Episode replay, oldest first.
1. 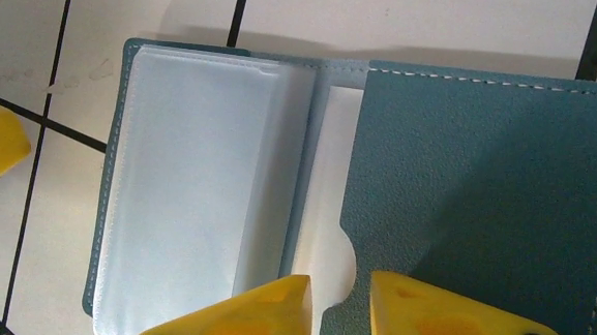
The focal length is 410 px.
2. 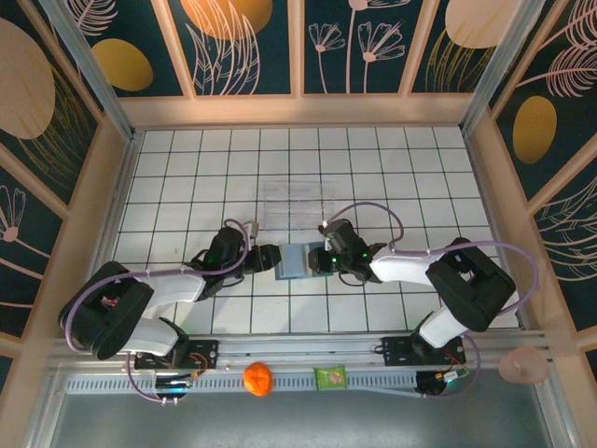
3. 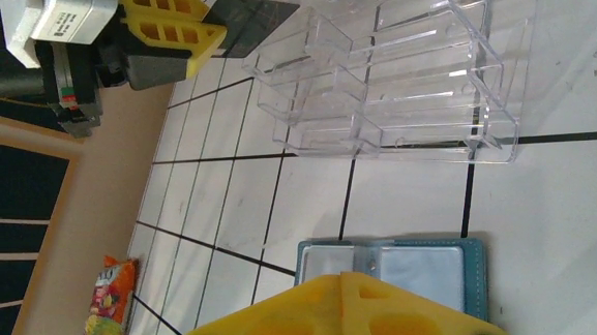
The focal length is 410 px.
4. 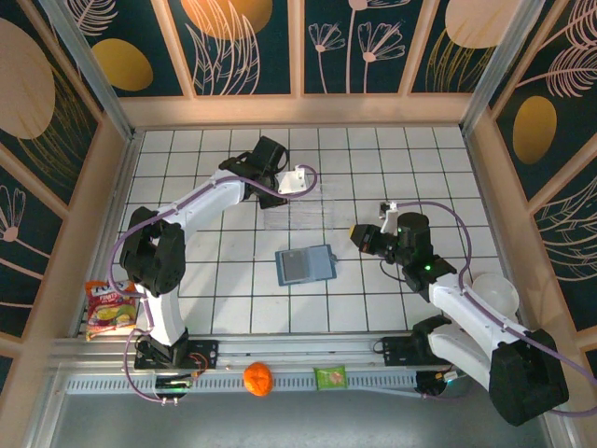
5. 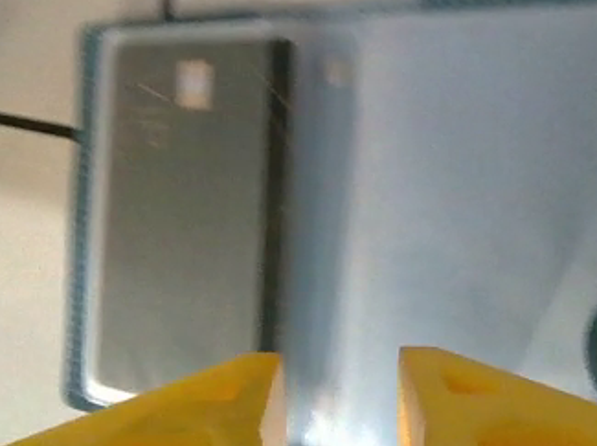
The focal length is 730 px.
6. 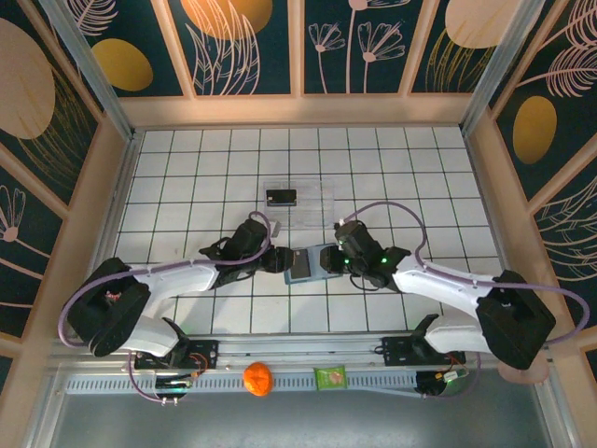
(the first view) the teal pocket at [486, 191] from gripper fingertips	4.0cm
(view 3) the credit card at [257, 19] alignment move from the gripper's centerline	Left by 5.0cm; up by 2.8cm
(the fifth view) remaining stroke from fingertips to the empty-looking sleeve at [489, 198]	5.3cm
